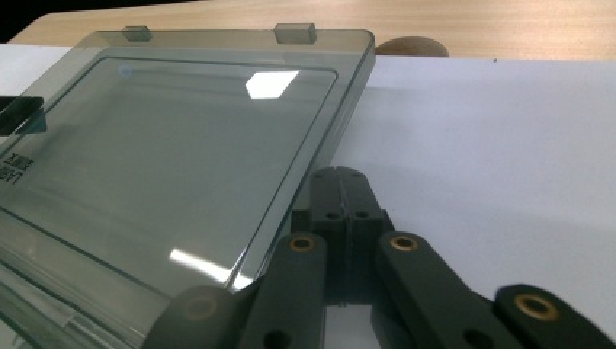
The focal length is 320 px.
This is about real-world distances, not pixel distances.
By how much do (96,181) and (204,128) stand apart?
0.06m

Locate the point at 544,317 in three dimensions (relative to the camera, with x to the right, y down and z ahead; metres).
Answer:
(0.039, 0.023, 0.051)

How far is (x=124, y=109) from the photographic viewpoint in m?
0.19

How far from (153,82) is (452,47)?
0.604ft

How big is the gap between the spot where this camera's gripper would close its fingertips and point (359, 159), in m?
0.02

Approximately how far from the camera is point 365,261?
2.98 inches

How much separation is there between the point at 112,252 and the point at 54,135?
0.379 feet

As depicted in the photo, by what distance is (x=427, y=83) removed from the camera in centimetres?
14.4

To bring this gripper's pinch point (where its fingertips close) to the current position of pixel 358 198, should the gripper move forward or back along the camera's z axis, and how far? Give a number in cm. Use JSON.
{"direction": "back", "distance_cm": 2.9}

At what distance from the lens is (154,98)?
188 mm

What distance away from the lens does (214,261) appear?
0.337 feet

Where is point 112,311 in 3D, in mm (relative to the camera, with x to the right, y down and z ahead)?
(-62, 44, 99)

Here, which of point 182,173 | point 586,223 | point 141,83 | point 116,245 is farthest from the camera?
point 141,83

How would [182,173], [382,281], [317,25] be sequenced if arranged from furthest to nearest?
[317,25]
[182,173]
[382,281]

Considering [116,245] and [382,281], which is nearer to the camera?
[382,281]

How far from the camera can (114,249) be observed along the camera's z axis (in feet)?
0.40

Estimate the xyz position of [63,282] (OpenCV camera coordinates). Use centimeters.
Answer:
(-8.9, 4.0, 11.4)

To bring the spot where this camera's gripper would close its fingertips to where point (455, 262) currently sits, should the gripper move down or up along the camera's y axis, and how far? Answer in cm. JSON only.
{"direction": "down", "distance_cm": 2.2}

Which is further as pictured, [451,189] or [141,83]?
[141,83]

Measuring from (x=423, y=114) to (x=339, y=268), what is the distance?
3.43 inches

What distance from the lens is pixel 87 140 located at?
179 millimetres

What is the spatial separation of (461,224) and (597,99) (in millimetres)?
72

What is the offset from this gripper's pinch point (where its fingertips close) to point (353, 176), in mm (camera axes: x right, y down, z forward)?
(5, -6, -16)

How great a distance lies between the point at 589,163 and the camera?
0.10 meters

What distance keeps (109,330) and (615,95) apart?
191mm

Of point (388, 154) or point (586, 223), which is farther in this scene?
point (388, 154)

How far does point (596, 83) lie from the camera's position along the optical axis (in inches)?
4.74
